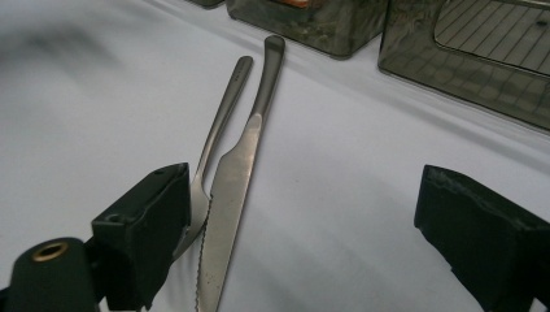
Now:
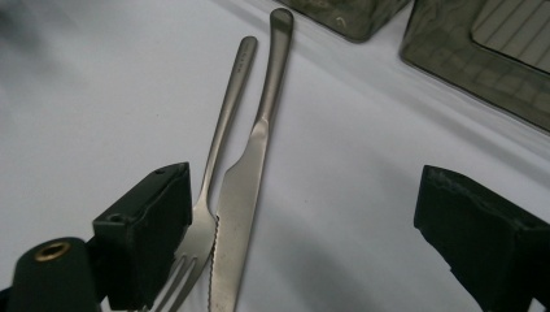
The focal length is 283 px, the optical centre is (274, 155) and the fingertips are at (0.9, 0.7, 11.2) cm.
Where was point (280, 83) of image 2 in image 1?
[273, 89]
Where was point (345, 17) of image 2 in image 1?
[329, 37]
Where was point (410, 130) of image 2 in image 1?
[392, 122]
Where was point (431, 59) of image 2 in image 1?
[406, 68]
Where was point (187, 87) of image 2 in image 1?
[188, 94]
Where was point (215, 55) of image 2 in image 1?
[215, 70]
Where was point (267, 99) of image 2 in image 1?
[261, 99]
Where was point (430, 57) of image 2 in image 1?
[405, 67]
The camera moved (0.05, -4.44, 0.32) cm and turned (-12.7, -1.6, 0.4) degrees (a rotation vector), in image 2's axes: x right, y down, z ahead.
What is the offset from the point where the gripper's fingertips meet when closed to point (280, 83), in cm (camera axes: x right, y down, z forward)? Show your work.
Match in image 1: (273, 89)
Lens distortion: small
With the camera's turn undone = (273, 89) rotated by (12.7, 1.6, -0.4) degrees = (280, 18)
Parallax in y = 18 - 83 = -65 px
Pixels from centre = 18 - 155 = -137 px
Depth = (focal length * move down - pixels from centre * move ahead) / parallax = (283 * (-4.44) - (-137) * 0.32) / (-65) = (-1256.52 - (-43.84)) / (-65) = -1212.68 / (-65) = 18.7 cm
Right of the camera = (x - centre x) * depth / focal length = (280 - 274) * 18.7 / 283 = 0.4 cm
Down from the camera = (y - centre y) * depth / focal length = (83 - 155) * 18.7 / 283 = -4.8 cm
From the fingertips = (right, down, depth) - fingertips = (0.4, -4.8, 18.7) - (0.9, 0.7, 11.2) = (-0.5, -5.5, 7.5) cm
Between the fingers? no
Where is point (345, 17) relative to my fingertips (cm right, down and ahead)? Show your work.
Match in image 1: (329, 37)
Lens distortion: small
With the camera's turn undone = (329, 37) rotated by (12.7, 1.6, -0.4) degrees = (344, -47)
Parallax in y = -47 - 17 = -64 px
Pixels from centre = -47 - 155 = -202 px
Depth = (focal length * move down - pixels from centre * move ahead) / parallax = (283 * (-4.44) - (-202) * 0.32) / (-64) = (-1256.52 - (-64.64)) / (-64) = -1191.88 / (-64) = 18.6 cm
Right of the camera ~ 4.7 cm
Down from the camera ~ -9.2 cm
From the fingertips = (right, down, depth) - fingertips = (4.7, -9.2, 18.6) - (0.9, 0.7, 11.2) = (3.8, -9.9, 7.4) cm
Between the fingers? no
